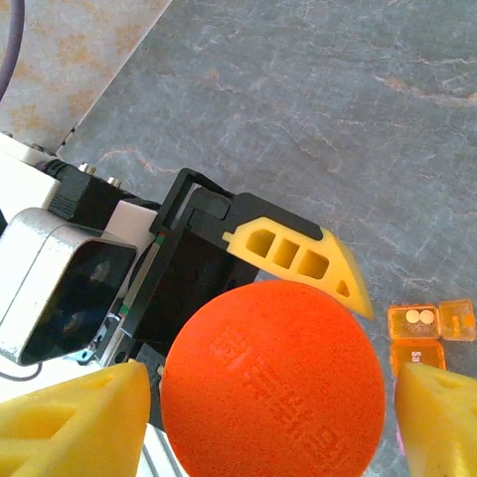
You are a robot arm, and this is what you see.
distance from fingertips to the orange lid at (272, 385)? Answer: Around 12 millimeters, I'd say.
